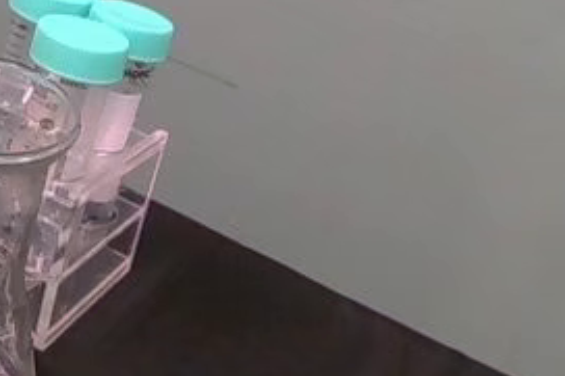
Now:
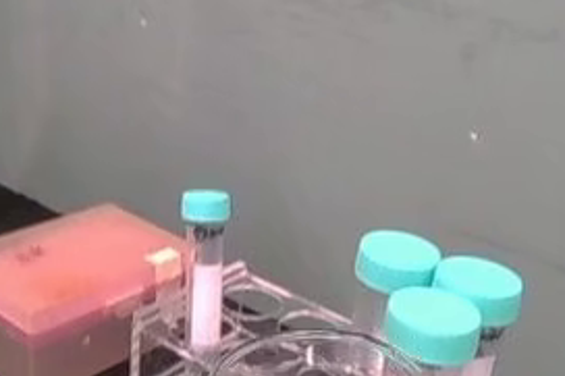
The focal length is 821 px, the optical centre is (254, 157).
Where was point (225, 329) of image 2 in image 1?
out of view
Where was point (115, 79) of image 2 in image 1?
out of view
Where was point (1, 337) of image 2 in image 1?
out of view
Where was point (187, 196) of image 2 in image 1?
out of view
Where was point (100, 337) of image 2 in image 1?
out of view
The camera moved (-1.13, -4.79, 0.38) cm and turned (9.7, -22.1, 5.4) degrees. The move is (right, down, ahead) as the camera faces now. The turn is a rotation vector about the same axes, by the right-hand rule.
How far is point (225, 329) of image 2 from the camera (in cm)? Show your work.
Match in image 1: out of view, so can't triangulate
Depth ≈ 39.6 cm
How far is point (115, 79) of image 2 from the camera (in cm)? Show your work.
Match in image 1: out of view, so can't triangulate
Depth ≈ 96.9 cm
